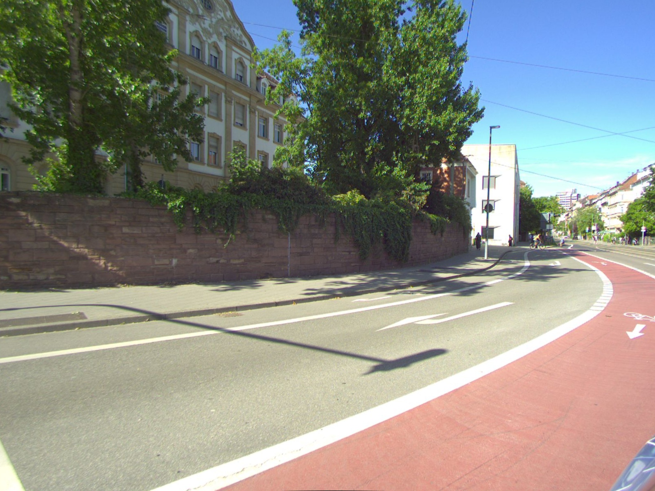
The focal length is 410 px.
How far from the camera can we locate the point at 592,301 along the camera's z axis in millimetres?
9614

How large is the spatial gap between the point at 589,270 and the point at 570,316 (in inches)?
520

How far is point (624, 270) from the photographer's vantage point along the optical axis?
18.0 metres

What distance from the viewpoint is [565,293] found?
10.9 m

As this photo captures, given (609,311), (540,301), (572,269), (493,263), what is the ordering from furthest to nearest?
(493,263) > (572,269) > (540,301) > (609,311)

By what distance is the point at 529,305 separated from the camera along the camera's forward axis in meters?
9.10

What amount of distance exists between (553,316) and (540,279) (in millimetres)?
7810

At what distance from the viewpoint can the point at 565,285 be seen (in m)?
12.7

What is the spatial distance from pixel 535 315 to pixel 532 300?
2.12 meters

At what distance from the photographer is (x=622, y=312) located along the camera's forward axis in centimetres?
810

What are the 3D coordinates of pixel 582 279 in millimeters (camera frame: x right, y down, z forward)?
(9986, 1214, 14477)

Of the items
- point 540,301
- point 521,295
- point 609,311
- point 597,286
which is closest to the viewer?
point 609,311

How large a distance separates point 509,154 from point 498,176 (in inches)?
129

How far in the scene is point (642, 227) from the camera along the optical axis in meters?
74.7

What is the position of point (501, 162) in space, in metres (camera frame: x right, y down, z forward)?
(26.32, -11.12, 54.88)

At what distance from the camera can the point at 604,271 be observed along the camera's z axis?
17.6 meters

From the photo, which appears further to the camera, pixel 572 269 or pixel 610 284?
pixel 572 269

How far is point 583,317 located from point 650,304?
3080 millimetres

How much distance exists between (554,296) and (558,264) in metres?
13.6

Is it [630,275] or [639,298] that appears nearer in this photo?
[639,298]

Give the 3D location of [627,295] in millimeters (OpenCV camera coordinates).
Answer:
(8563, 1302, 10584)

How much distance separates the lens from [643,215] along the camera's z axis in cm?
7326

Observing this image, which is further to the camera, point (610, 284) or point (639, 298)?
point (610, 284)
